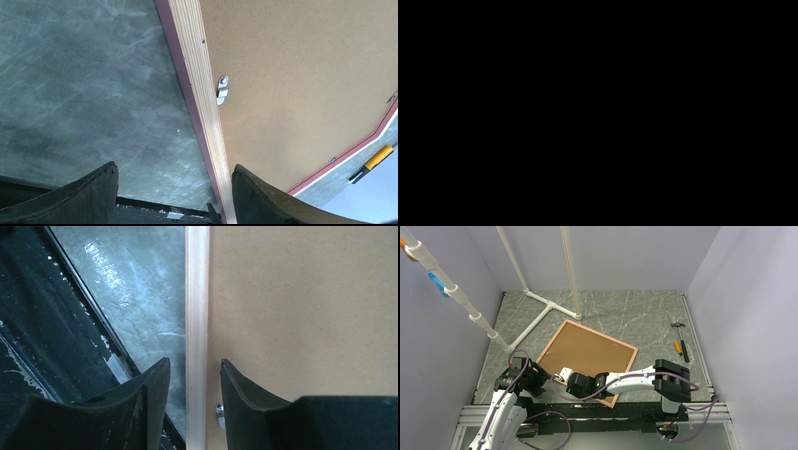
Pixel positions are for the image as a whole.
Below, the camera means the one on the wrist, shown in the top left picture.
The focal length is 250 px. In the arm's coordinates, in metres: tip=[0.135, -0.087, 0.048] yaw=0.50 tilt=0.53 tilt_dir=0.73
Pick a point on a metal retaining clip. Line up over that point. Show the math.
Metal retaining clip: pixel (222, 90)
Spot straight below the gripper: (146, 124)
Error right in the picture ≈ 0.055 m
Error up in the picture ≈ 0.019 m
Picture right, in the arm's axes = (cos(yaw), sin(yaw)) = (cos(0.50), sin(0.50)) = (0.878, 0.479)
Picture up, in the arm's axes = (-sin(yaw), cos(yaw)) = (-0.479, 0.878)
Move = error right * picture right + error up * picture up = 0.055 * (0.878, 0.479) + 0.019 * (-0.479, 0.878) = (0.039, 0.043) m
Target = tip + move = (0.135, -0.087) + (0.039, 0.043) = (0.174, -0.044) m
Distance to move = sqrt(0.039^2 + 0.043^2) = 0.058 m
Lined up before the move (within 0.02 m)? 0.058 >= 0.02, so no
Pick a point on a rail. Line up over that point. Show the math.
Rail: pixel (197, 74)
Spot straight below the gripper: (146, 124)
Error right in the picture ≈ 0.031 m
Error up in the picture ≈ 0.041 m
Picture right, in the arm's axes = (cos(yaw), sin(yaw)) = (cos(0.50), sin(0.50)) = (0.878, 0.479)
Picture up, in the arm's axes = (-sin(yaw), cos(yaw)) = (-0.479, 0.878)
Move = error right * picture right + error up * picture up = 0.031 * (0.878, 0.479) + 0.041 * (-0.479, 0.878) = (0.008, 0.051) m
Target = tip + move = (0.135, -0.087) + (0.008, 0.051) = (0.143, -0.036) m
Distance to move = sqrt(0.008^2 + 0.051^2) = 0.052 m
Lined up before the move (within 0.02 m)? 0.052 >= 0.02, so no
